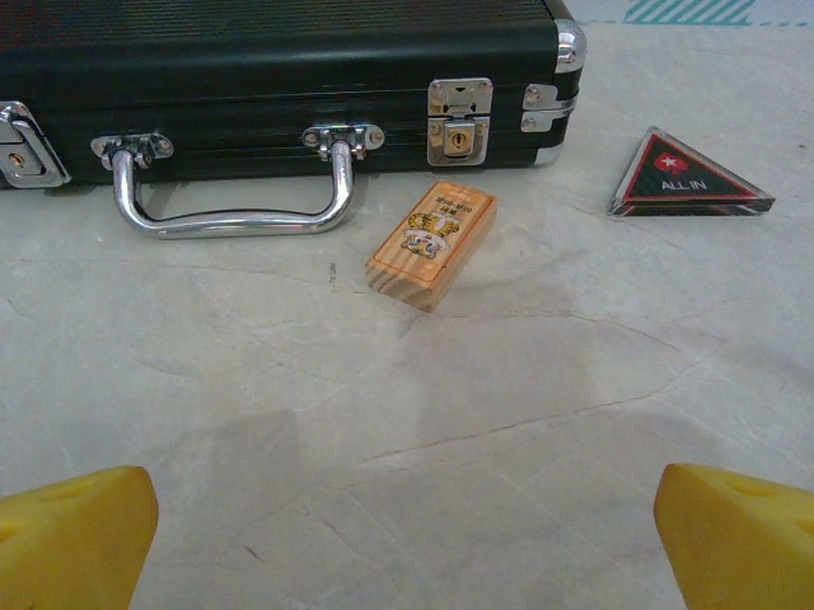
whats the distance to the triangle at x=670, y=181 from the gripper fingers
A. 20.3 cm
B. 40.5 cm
A
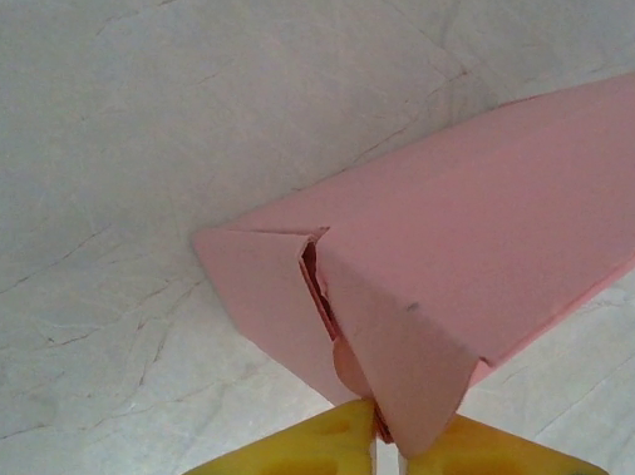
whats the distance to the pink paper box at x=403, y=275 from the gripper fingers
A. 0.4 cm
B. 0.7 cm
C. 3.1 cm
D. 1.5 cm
C
